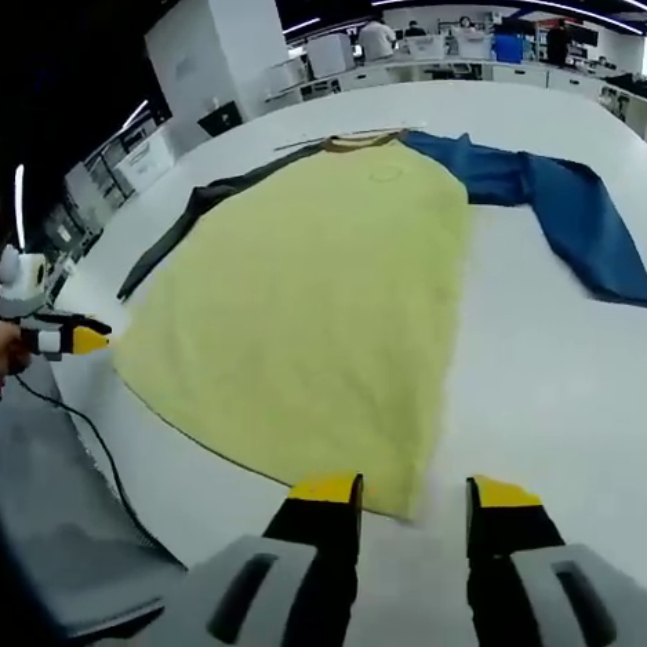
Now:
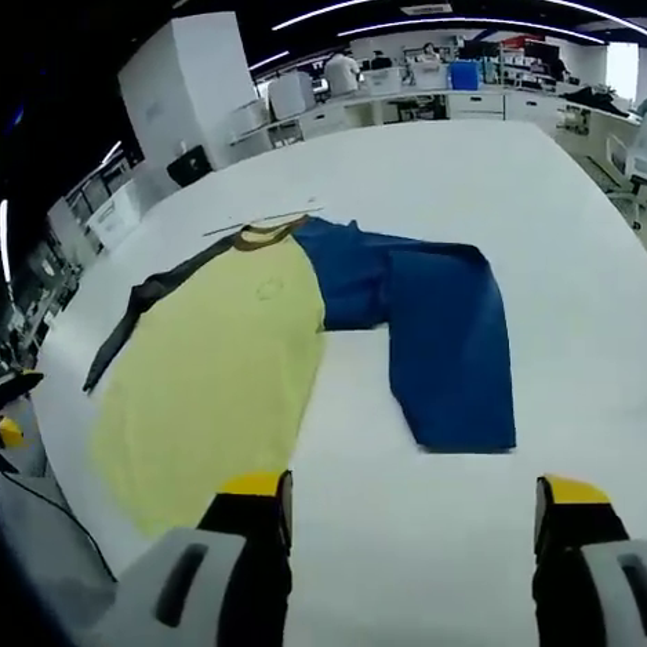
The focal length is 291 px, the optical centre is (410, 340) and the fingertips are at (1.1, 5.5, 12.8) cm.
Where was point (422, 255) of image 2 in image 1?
[549, 162]
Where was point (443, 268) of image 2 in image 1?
[568, 174]
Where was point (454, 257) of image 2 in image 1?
[570, 170]
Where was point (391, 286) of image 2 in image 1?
[531, 177]
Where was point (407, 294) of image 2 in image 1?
[548, 185]
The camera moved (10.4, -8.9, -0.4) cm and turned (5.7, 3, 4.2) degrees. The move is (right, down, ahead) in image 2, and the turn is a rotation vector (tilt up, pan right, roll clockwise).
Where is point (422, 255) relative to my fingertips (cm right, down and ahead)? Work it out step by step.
Same point in image 1: (549, 162)
Lens distortion: too large to triangulate
Estimated depth ≈ 26.0 cm
Right of the camera ≈ 1.2 cm
Down from the camera ≈ -7.8 cm
Offset = (right, down, depth) − fingertips = (1.2, -7.8, 26.0) − (1.1, 5.5, 12.8) = (0.1, -13.3, 13.2) cm
If I closed now, would that point be between the fingertips? no
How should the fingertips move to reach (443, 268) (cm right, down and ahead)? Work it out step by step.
Same point in image 1: (568, 174)
Lens distortion: too large to triangulate
Estimated depth ≈ 25.7 cm
Right of the camera ≈ 3.0 cm
Down from the camera ≈ -6.5 cm
Offset = (right, down, depth) − fingertips = (3.0, -6.5, 25.7) − (1.1, 5.5, 12.8) = (1.9, -12.0, 12.9) cm
If I closed now, would that point be between the fingertips? no
